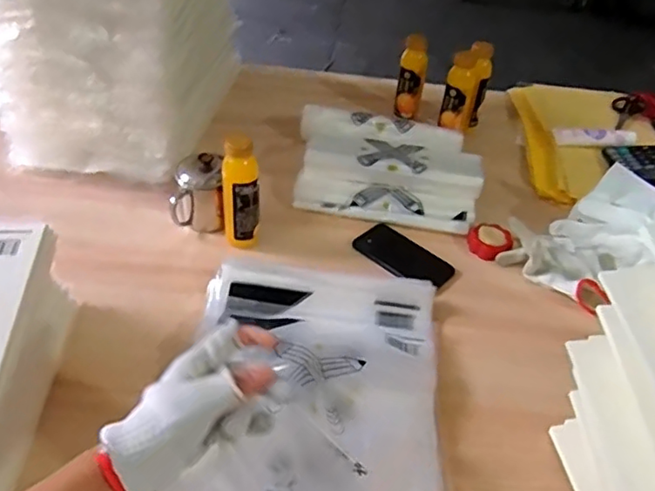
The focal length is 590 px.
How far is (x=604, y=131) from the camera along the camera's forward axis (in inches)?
43.52

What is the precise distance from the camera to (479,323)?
0.804m

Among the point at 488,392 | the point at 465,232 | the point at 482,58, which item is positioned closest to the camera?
the point at 488,392

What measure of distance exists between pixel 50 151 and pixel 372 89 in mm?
629

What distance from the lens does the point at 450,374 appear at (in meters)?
0.755

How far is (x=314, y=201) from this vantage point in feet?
3.122

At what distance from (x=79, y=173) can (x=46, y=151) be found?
0.061m

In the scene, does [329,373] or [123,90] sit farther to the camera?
[123,90]

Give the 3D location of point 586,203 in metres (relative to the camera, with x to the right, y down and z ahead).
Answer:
(0.399, -0.065, 0.913)

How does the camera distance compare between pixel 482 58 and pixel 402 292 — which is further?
pixel 482 58

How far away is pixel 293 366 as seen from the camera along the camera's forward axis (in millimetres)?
629

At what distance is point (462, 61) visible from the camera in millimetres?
1050

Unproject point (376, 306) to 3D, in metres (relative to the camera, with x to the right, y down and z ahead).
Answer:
(0.067, 0.082, 0.803)

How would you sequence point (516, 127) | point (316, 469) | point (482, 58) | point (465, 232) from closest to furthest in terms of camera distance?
point (316, 469), point (465, 232), point (482, 58), point (516, 127)

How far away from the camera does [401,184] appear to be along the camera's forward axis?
37.13 inches

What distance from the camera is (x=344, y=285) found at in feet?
2.722

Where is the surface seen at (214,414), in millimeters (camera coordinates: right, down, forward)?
(-80, 120, 420)

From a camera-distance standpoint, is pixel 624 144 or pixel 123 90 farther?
pixel 624 144

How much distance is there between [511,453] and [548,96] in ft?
2.741

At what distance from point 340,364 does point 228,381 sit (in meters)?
0.238

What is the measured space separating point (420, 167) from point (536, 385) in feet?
1.254

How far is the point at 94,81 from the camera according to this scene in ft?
2.770

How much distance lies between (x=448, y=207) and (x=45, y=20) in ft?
2.048
